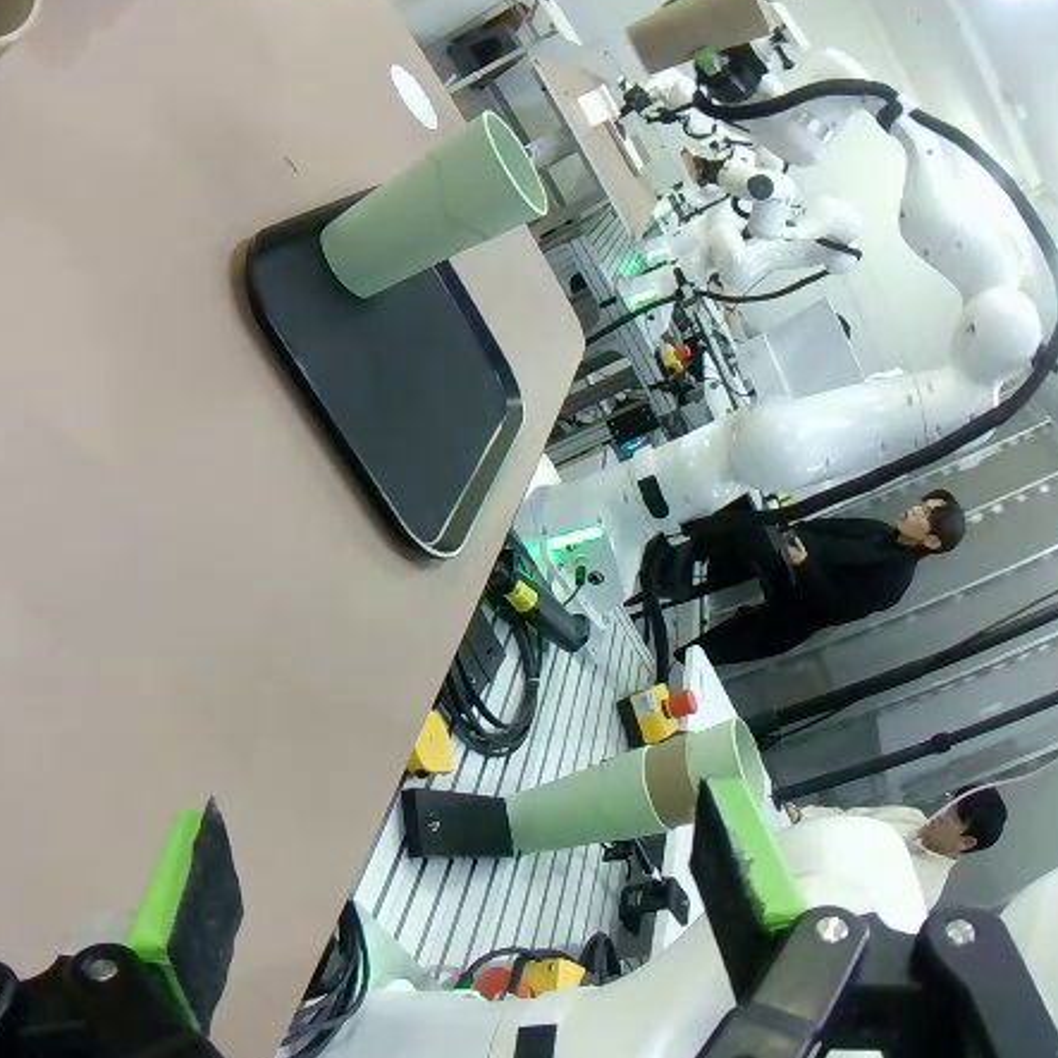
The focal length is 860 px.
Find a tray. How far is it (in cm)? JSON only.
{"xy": [411, 385], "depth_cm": 67.5}
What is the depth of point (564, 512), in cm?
114.1
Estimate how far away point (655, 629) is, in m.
1.37
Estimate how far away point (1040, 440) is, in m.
4.22
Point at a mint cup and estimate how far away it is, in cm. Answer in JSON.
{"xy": [474, 187], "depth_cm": 55.5}
